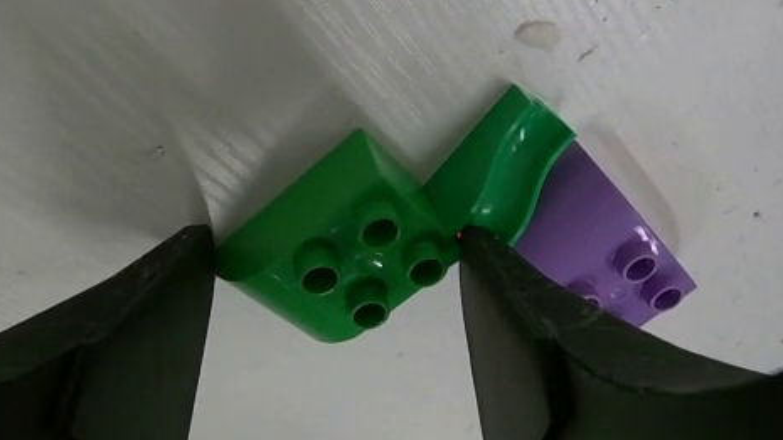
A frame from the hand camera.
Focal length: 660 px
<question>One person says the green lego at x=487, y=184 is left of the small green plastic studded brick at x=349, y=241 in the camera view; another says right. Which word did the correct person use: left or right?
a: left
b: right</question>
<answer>b</answer>
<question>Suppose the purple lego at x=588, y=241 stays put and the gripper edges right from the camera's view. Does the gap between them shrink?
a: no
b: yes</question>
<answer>b</answer>
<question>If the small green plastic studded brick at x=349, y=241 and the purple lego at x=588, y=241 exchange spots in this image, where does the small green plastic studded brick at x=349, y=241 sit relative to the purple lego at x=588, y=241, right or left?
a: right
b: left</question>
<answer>a</answer>
